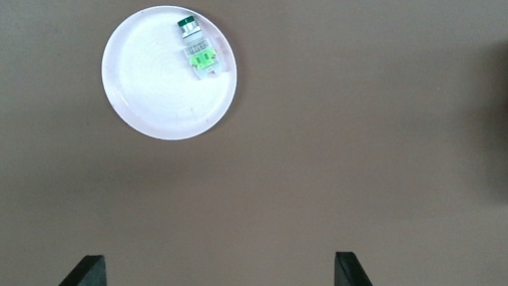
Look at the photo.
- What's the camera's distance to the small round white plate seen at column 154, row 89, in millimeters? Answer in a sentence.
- In this image, the depth of the small round white plate seen at column 154, row 89 is roughly 552 mm.
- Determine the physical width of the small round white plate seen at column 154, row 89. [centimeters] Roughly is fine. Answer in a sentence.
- The span of the small round white plate seen at column 154, row 89 from edge to edge is 18 cm.
